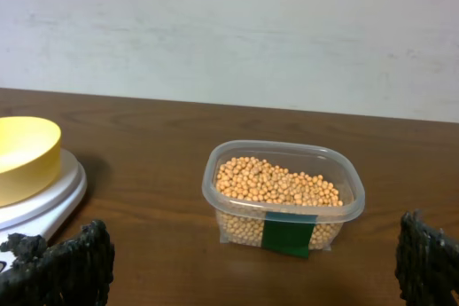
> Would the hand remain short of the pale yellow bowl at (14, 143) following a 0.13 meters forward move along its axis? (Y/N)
Y
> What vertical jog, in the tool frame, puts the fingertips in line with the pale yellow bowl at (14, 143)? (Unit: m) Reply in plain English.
It's 0.062 meters down in the gripper's frame.
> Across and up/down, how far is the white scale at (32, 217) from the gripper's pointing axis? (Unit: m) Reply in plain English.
Shift 0.211 meters to the left and 0.107 meters down.
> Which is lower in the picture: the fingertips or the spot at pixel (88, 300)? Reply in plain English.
The spot at pixel (88, 300) is lower in the picture.
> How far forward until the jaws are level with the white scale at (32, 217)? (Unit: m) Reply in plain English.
Around 0.149 meters forward.
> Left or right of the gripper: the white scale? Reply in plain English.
That's left.
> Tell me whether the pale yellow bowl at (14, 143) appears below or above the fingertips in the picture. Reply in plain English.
In the picture, the pale yellow bowl at (14, 143) is above the fingertips.
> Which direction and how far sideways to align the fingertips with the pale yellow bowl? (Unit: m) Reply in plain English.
Should be 0.273 meters to the left.
